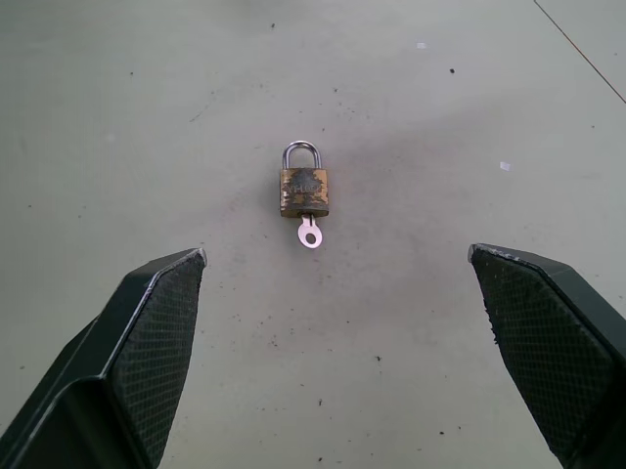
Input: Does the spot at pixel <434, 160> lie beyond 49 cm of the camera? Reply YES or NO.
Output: NO
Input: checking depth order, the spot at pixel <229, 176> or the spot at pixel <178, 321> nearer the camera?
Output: the spot at pixel <178, 321>
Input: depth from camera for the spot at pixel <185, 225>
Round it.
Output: 19 cm
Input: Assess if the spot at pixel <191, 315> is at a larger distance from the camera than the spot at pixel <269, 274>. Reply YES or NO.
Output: NO
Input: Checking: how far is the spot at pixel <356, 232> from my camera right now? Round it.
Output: 19 cm
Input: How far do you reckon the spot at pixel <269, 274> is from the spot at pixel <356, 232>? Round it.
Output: 5 cm
